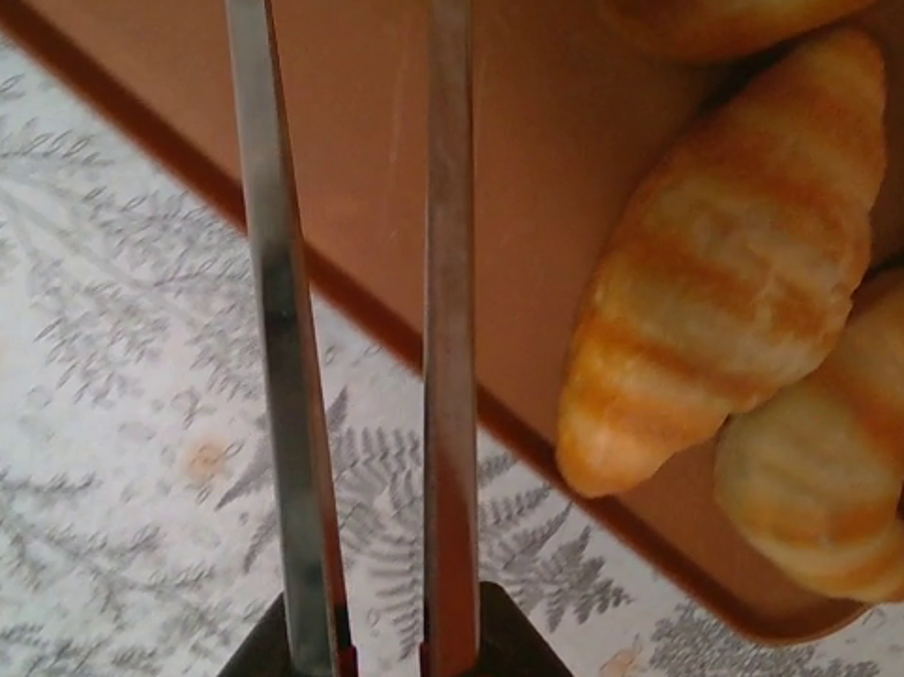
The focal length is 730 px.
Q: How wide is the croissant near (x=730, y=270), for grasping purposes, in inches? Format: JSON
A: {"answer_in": 2.5}
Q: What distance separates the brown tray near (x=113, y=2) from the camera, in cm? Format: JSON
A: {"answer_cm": 18.8}
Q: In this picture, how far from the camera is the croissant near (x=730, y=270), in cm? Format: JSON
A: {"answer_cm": 18.1}
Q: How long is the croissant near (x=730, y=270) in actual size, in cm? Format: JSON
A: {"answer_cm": 13.3}
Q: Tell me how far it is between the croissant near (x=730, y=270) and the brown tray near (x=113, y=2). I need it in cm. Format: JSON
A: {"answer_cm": 17.2}
